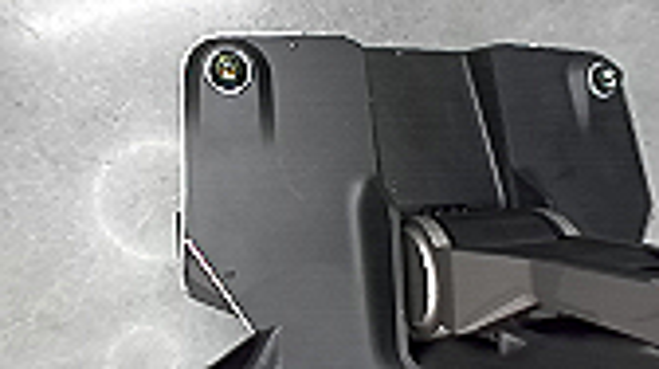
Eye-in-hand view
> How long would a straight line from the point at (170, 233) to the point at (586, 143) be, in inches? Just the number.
28.2
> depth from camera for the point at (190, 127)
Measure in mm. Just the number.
406
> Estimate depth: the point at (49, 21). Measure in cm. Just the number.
66.0
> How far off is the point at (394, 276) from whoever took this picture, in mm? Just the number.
380
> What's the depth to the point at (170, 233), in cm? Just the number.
68.3
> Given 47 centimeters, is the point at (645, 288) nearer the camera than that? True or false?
true
